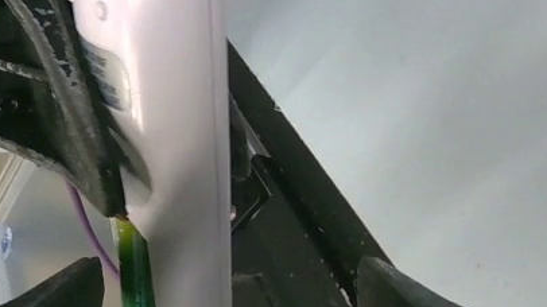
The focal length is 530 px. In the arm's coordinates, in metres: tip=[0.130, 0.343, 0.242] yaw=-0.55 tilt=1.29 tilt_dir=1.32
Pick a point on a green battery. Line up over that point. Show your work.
Green battery: at (135, 288)
Spot straight below the gripper: (229, 266)
Gap right in the picture ≈ -0.016 m
Gap up in the picture ≈ -0.007 m
Picture right, in the arm's axes = (cos(yaw), sin(yaw)) = (cos(-0.55), sin(-0.55)) = (0.853, -0.523)
Picture up, in the arm's axes = (-sin(yaw), cos(yaw)) = (0.523, 0.853)
Move = gap right · picture right + gap up · picture up = -0.016 · (0.853, -0.523) + (-0.007) · (0.523, 0.853) = (-0.017, 0.002) m
Goal = tip + move = (0.130, 0.343) + (-0.017, 0.002) = (0.113, 0.345) m
Distance to move = √((-0.017)² + 0.002²) = 0.017 m
Lined up already (within 0.02 m)? 0.017 < 0.02, so yes
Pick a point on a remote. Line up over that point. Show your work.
Remote: at (159, 109)
Spot straight below the gripper: (229, 266)
Gap right in the picture ≈ 0.027 m (measured parallel to the ground, though from here the point appears left of the landing spot)
Gap up in the picture ≈ 0.023 m
Picture right, in the arm's axes = (cos(yaw), sin(yaw)) = (cos(-0.55), sin(-0.55)) = (0.853, -0.523)
Picture up, in the arm's axes = (-sin(yaw), cos(yaw)) = (0.523, 0.853)
Move = gap right · picture right + gap up · picture up = 0.027 · (0.853, -0.523) + 0.023 · (0.523, 0.853) = (0.035, 0.005) m
Goal = tip + move = (0.130, 0.343) + (0.035, 0.005) = (0.165, 0.348) m
Distance to move = √(0.035² + 0.005²) = 0.035 m
Lined up already (within 0.02 m)? 0.035 ≥ 0.02, so no
